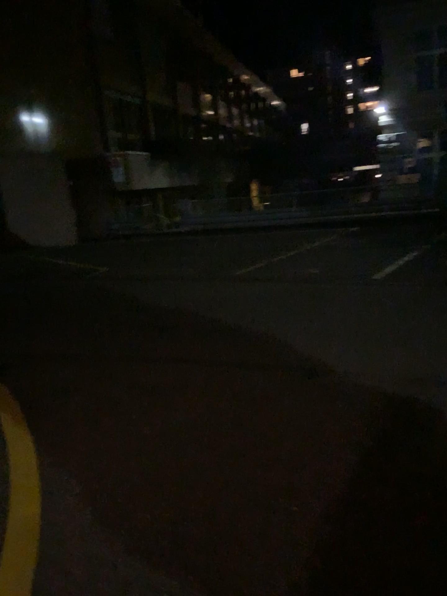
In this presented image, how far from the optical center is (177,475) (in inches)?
106

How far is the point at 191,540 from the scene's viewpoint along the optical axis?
2172 millimetres

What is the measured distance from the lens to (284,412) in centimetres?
338

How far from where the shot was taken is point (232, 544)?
213cm

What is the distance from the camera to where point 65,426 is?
3383mm

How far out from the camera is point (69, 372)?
4.55 m

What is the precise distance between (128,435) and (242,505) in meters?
1.06

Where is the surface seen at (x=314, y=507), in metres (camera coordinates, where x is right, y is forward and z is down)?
(0.43, 2.34, 1.02)

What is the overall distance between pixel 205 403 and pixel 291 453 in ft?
3.13

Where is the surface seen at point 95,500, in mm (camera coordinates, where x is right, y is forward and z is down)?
(-639, 2500, 1052)

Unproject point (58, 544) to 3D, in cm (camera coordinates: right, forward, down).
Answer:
(-73, 219, 112)

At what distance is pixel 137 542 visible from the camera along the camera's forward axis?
2.18 m

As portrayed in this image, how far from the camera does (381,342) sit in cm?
464

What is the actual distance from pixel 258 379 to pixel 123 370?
1.29 meters

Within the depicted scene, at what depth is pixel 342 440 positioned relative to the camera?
295cm
